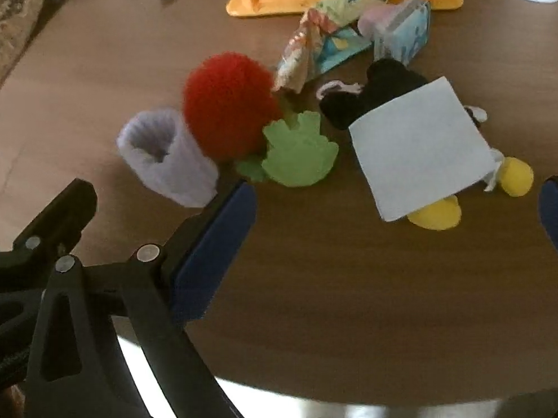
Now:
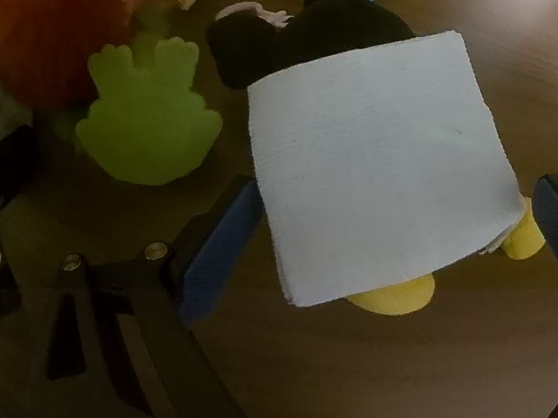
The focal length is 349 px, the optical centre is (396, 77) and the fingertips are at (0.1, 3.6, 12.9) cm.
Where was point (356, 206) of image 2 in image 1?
[409, 169]
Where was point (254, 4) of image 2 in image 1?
[337, 82]
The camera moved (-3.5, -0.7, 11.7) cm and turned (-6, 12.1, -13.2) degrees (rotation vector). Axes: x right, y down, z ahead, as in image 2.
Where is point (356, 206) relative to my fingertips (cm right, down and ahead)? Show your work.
In image 1: (409, 169)
Lens distortion: small
Corrected for the turn = (409, 169) rotated by (6, -12.1, 13.2) degrees = (318, 125)
Shift in y = 125 - 206 = -81 px
Pixels from centre = 125 - 77 = 48 px
Depth = (focal length × move down - pixels from centre × move ahead) / shift = (349 × (-0.7) - 48 × 11.7) / (-81) = (-244.3 - 561.6) / (-81) = -805.9 / (-81) = 9.9 cm
Right of the camera ≈ -1.2 cm
Down from the camera ≈ 3.9 cm
From the fingertips = (right, down, depth) - fingertips = (-1.2, 3.9, 9.9) - (0.1, 3.6, 12.9) = (-1.3, 0.3, -3.0) cm
Would the fingertips close on that exact spot? maybe
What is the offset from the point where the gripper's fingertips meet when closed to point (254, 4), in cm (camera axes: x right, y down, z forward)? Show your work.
In image 1: (337, 82)
Lens distortion: too large to triangulate
Estimated depth ≈ 16.9 cm
Right of the camera ≈ -7.5 cm
Down from the camera ≈ -3.8 cm
From the fingertips = (right, down, depth) - fingertips = (-7.5, -3.8, 16.9) - (0.1, 3.6, 12.9) = (-7.6, -7.4, 4.0) cm
Would the fingertips close on that exact spot? no
